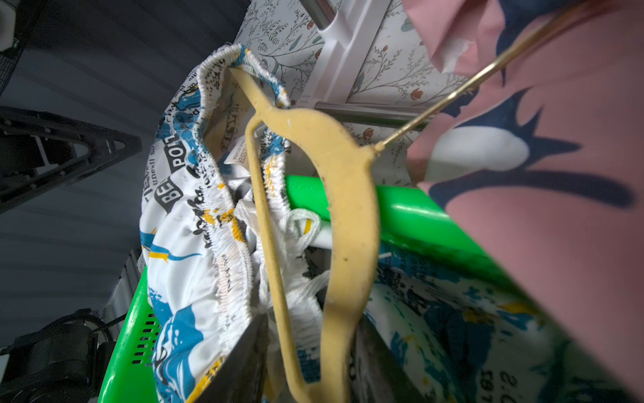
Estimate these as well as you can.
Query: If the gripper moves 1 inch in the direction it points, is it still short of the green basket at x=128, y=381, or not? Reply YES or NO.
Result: YES
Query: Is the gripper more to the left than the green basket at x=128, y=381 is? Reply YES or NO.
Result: NO
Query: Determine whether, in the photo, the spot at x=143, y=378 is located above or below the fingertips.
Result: below
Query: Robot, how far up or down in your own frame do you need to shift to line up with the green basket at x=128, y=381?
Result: down by 6.3 inches
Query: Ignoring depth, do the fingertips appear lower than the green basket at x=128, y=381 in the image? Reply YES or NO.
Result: NO
